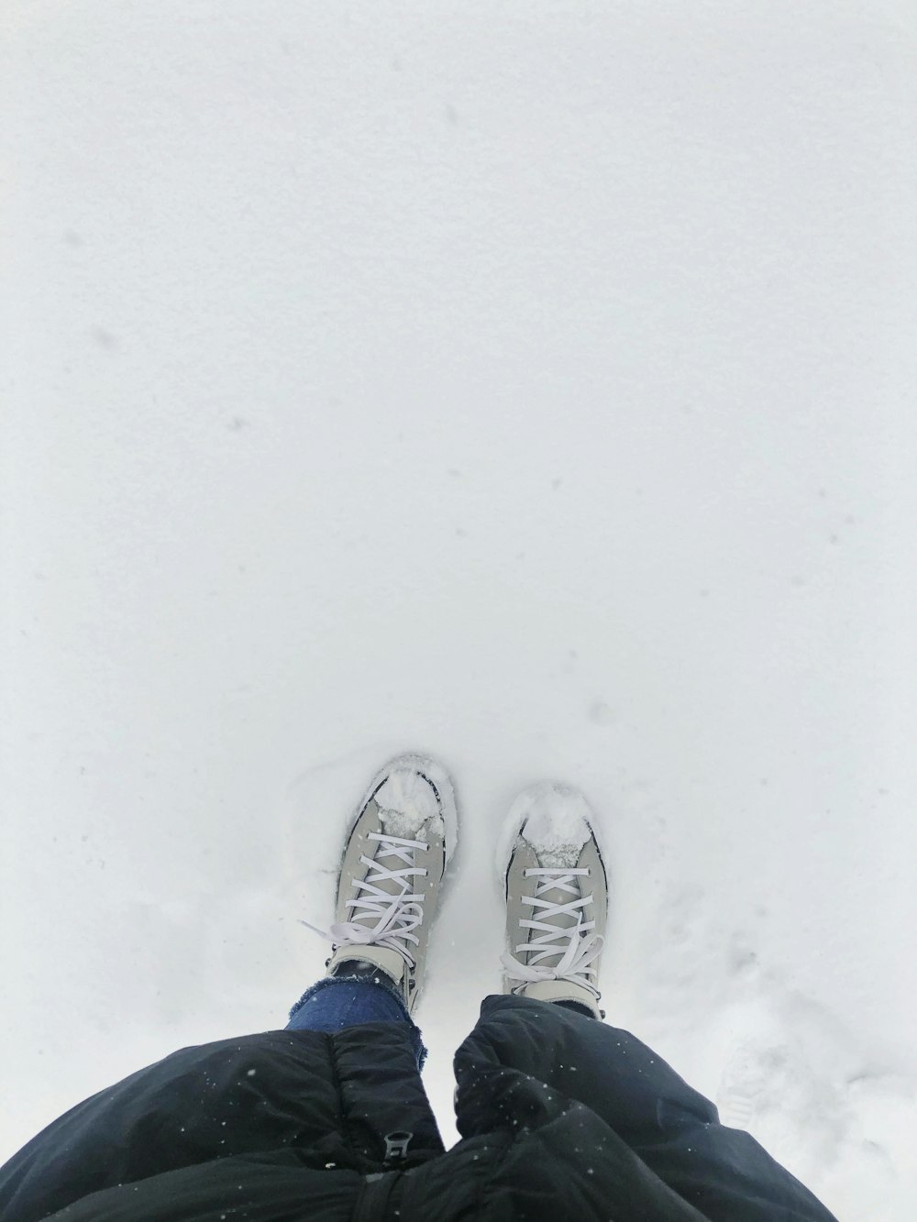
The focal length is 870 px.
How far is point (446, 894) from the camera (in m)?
0.92
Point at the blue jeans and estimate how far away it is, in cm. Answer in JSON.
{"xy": [352, 1008], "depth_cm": 78.4}
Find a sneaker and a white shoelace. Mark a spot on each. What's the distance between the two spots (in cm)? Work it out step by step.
Sneaker: pixel (395, 875), depth ≈ 89.6 cm
White shoelace: pixel (557, 935), depth ≈ 88.2 cm
Gap across the image ≈ 17.5 cm
Depth gap = 89.6 - 88.2 = 1.4 cm
Total distance = sqrt(gap across the image^2 + depth gap^2) = sqrt(17.5^2 + 1.4^2) = 17.6 cm
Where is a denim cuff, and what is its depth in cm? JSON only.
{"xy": [370, 1018], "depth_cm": 77.7}
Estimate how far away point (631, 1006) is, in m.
0.90
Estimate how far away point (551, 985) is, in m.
0.85
